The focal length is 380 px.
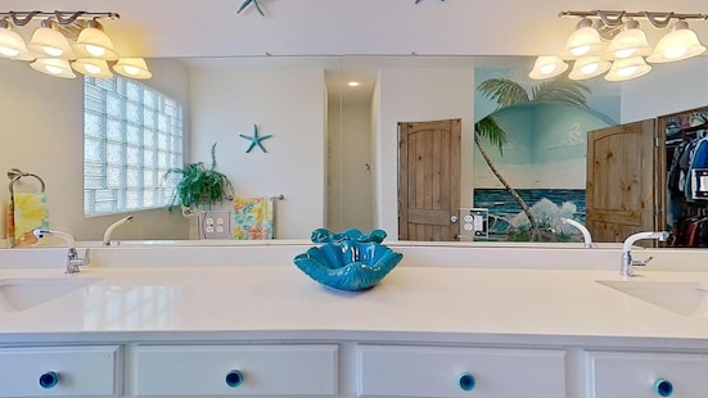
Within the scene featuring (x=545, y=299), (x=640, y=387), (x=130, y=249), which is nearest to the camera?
(x=640, y=387)

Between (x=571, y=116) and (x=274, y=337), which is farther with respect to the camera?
(x=571, y=116)

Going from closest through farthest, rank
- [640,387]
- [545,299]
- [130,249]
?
[640,387] → [545,299] → [130,249]

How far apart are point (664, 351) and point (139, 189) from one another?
1.93 meters

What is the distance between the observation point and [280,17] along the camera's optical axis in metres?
1.63

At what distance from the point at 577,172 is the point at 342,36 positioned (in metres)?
1.20

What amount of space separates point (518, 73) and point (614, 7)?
45 centimetres

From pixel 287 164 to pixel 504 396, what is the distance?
1.27m

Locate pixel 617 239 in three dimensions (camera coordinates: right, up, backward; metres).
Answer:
(1.16, -0.18, -1.67)

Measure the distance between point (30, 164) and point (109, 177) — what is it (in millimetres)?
328

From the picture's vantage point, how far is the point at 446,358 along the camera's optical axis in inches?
36.6

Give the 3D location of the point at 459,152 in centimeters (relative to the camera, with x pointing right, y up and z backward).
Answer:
(49, 22, -175)

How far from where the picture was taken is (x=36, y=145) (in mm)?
1623

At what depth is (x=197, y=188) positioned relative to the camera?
5.56ft

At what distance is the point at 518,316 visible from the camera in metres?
1.03

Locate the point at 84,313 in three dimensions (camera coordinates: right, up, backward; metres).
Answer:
(-0.75, -0.32, -1.03)

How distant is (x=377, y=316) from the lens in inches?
40.0

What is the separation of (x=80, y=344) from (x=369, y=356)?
2.36 ft

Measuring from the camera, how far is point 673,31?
153 cm

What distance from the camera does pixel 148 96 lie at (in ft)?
5.55

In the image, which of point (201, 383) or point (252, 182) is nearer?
point (201, 383)

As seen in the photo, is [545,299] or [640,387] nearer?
[640,387]

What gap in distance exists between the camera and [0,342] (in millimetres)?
912
